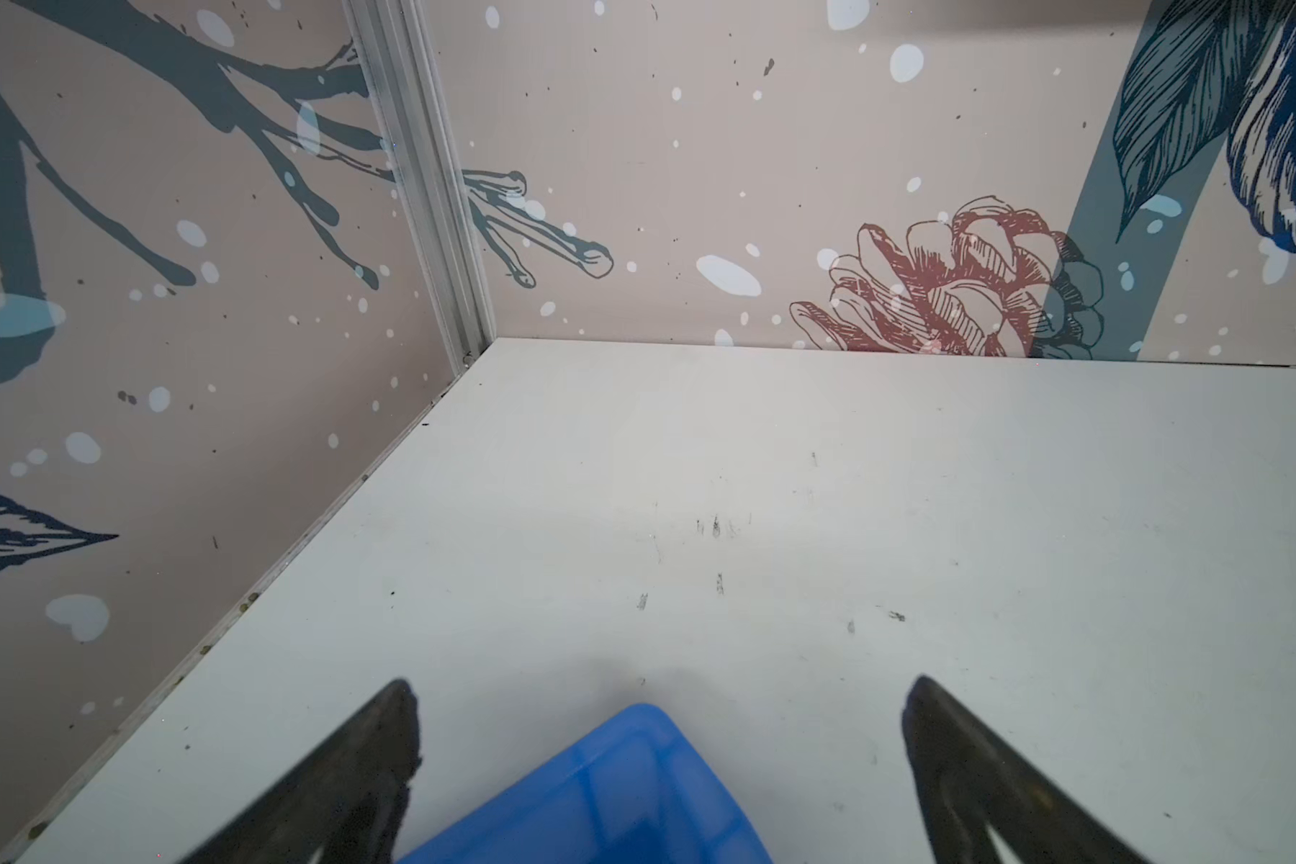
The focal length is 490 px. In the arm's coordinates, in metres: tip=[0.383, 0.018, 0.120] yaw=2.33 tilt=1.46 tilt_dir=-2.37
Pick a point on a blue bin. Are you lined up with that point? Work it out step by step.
Blue bin: pixel (627, 799)
Where the gripper would land, going straight down: (661, 840)
Error right in the image ~ -0.010 m
Error up in the image ~ 0.013 m
Image right, in the arm's axes = (cos(yaw), sin(yaw)) = (cos(2.33), sin(2.33)) = (-0.688, 0.725)
Image up, in the arm's axes = (-sin(yaw), cos(yaw)) = (-0.725, -0.688)
Move = error right * image right + error up * image up = -0.010 * (-0.688, 0.725) + 0.013 * (-0.725, -0.688) = (-0.003, -0.016) m
New position = tip + move = (0.383, 0.018) + (-0.003, -0.016) = (0.380, 0.002) m
Distance to move = sqrt((-0.003)**2 + (-0.016)**2) = 0.016 m
Lined up (within 0.02 m)? 0.016 < 0.02, so yes
